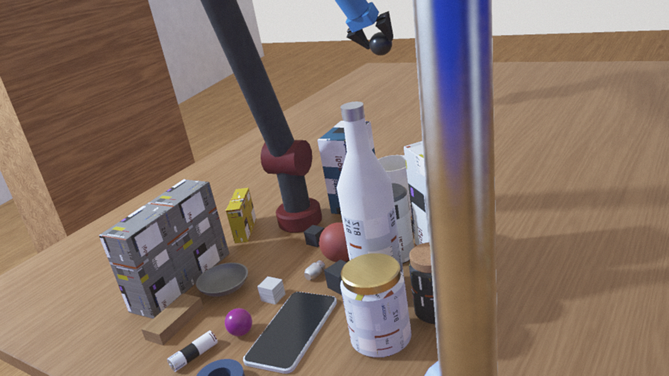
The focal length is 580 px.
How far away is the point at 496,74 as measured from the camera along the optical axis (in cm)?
179.3

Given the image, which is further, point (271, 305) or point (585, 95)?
point (585, 95)

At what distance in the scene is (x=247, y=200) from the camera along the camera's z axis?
1120mm

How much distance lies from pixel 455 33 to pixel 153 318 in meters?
0.734

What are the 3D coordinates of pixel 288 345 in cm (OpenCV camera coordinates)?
(-6.3, 21.7, 79.5)

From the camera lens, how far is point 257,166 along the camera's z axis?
56.07 inches

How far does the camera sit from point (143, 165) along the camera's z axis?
2.290m

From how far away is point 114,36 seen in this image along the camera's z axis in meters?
2.119

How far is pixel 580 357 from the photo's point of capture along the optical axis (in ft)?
2.302

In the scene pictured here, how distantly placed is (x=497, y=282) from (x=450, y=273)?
466mm

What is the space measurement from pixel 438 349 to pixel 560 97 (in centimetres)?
121.4

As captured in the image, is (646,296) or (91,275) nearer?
(646,296)

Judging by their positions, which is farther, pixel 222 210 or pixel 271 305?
pixel 222 210

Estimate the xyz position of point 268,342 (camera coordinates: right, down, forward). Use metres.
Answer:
(-0.092, 0.216, 0.808)

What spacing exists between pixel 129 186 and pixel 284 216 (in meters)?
1.358

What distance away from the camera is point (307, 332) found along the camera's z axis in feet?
2.671

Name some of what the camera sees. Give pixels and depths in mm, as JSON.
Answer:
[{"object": "box", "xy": [241, 215], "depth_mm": 1068}, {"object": "cube", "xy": [271, 290], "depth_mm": 889}, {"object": "bottle", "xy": [366, 193], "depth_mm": 769}, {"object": "ball", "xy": [334, 242], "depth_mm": 939}]

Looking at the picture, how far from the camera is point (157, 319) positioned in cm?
87.8
